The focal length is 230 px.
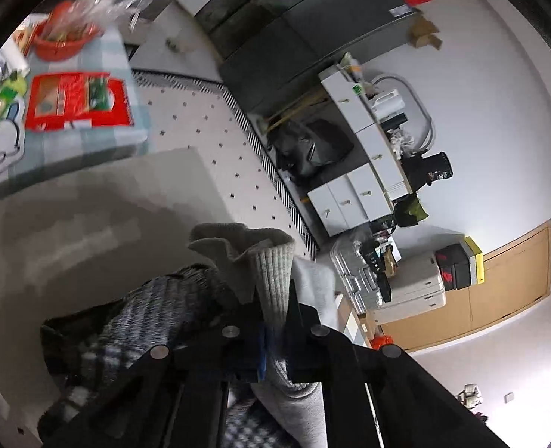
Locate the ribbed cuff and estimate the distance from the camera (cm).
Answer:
(274, 274), 8.6 cm

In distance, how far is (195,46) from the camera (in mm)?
1328

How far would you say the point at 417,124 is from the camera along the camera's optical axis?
1289 mm

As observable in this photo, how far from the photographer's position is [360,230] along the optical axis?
134.2cm

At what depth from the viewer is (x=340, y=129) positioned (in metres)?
1.561

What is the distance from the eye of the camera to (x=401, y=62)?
1.206 meters

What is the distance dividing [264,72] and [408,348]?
2.753 meters

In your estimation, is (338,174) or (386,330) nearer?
(338,174)

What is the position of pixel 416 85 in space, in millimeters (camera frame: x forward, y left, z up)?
(1221, -1038, 1027)

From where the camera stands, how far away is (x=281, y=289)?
86 mm

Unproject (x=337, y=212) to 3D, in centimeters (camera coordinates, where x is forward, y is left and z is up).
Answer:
(138.6, -38.1, 7.2)

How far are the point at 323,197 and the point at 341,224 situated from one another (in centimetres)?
20.7

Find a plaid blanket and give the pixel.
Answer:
[151, 333]

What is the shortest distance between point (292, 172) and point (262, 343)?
147.3 cm

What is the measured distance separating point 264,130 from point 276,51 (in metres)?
0.576

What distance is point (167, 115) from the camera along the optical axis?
88.5cm

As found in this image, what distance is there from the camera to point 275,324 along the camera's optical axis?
8.2 cm

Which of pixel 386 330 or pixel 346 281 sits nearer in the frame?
pixel 346 281
